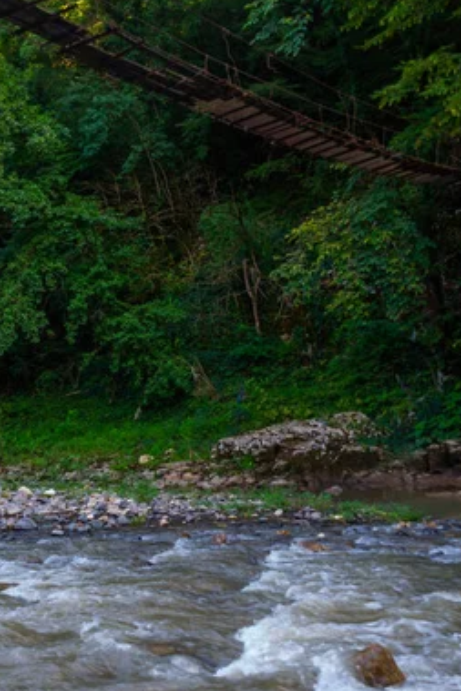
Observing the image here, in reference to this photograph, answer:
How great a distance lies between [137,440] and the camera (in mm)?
13200

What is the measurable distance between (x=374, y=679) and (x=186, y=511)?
538cm

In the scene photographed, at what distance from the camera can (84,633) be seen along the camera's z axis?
533 centimetres

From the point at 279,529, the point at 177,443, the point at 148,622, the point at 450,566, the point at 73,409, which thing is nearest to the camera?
the point at 148,622

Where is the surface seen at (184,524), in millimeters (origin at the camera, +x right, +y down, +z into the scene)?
(-526, 2022, 9140)

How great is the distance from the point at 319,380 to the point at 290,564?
22.2 ft

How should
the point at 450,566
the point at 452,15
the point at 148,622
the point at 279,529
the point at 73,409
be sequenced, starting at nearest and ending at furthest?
the point at 148,622, the point at 450,566, the point at 279,529, the point at 452,15, the point at 73,409

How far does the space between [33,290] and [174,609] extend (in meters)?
9.45

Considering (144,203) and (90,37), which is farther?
(144,203)

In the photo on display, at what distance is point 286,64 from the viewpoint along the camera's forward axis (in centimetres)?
1485

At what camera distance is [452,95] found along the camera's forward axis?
396 inches

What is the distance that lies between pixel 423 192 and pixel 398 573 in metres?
7.75

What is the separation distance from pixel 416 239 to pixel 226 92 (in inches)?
170

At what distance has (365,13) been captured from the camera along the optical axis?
38.0 feet

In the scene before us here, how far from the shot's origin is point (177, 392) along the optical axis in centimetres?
1444

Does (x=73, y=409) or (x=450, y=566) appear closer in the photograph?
(x=450, y=566)

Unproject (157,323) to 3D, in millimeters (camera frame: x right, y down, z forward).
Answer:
(-1375, -419, 14707)

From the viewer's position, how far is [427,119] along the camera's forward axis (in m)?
11.5

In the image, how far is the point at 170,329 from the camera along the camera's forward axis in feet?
49.2

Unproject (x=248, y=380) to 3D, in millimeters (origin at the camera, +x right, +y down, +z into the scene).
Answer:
(320, 605, 14140)

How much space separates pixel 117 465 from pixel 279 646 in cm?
748

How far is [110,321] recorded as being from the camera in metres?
14.4

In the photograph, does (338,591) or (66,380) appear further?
(66,380)
